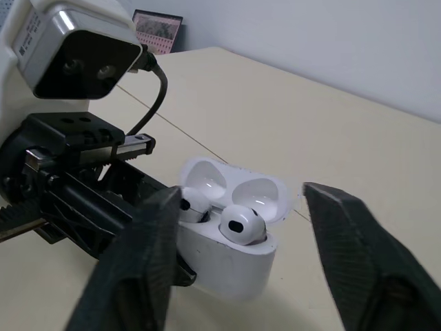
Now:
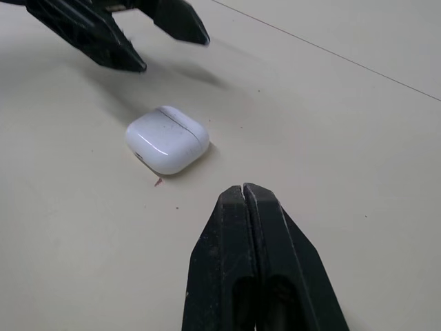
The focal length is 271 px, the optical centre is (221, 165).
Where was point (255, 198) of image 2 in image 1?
on the gripper
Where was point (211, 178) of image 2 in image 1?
out of view
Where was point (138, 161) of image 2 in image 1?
out of view
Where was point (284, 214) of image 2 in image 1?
on the gripper
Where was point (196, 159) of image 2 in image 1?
out of view
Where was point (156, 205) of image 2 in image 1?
out of view
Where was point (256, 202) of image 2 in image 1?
on the gripper
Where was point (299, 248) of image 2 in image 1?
on the gripper
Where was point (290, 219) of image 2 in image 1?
on the gripper
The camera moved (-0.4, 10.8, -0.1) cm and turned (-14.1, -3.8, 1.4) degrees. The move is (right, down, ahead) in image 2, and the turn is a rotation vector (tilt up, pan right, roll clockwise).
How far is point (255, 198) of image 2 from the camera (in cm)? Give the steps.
Same point in image 1: it moves with the camera, so can't triangulate
Depth by eye ≈ 7.6 cm
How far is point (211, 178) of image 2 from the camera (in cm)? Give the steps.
Same point in image 1: out of view, so can't triangulate
Depth by eye ≈ 15.9 cm
